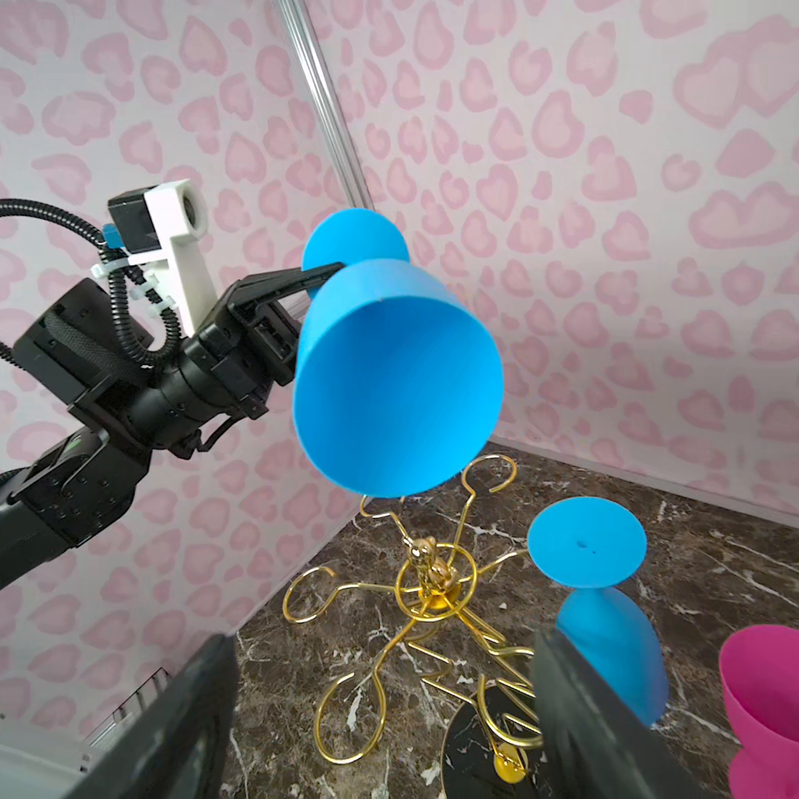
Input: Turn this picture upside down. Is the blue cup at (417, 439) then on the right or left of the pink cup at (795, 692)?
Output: right
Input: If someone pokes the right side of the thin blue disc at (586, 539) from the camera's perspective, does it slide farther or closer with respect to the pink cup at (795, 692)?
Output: farther
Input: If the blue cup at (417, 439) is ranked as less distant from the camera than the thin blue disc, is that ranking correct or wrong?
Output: correct
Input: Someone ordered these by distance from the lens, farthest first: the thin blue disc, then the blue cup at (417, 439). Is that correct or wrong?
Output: correct
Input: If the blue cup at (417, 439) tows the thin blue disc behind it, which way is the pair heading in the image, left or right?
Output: left
